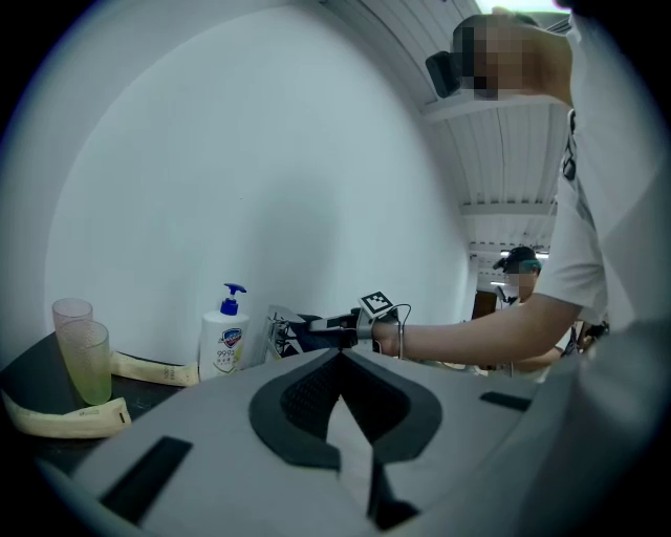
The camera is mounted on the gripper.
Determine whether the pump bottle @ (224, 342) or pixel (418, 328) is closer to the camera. Looks like the pump bottle @ (224, 342).
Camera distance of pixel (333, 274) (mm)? I'd say 487 mm.
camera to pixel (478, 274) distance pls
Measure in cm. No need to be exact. Approximately 343 cm.
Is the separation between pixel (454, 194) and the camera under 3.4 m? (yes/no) yes
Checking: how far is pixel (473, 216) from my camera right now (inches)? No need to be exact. Its depth is about 78 in.
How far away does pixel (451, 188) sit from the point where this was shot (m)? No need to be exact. 1.55 m from the camera.
